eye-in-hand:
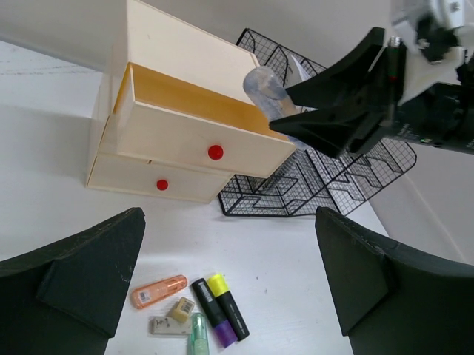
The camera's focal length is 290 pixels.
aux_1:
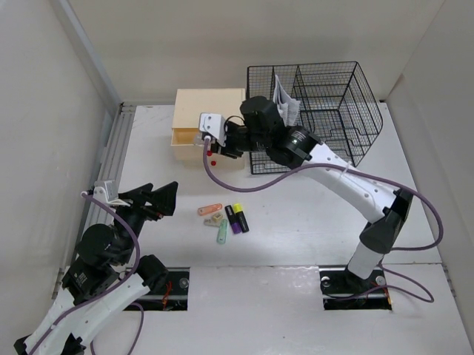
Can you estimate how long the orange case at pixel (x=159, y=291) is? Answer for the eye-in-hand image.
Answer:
about 8.6 cm
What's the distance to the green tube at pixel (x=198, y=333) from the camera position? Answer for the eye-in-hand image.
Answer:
about 40.4 cm
